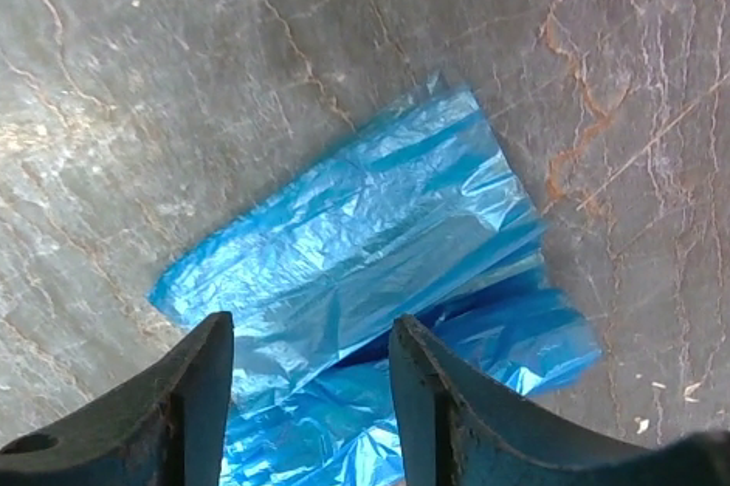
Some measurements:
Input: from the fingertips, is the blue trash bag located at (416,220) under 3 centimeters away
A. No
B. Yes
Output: A. No
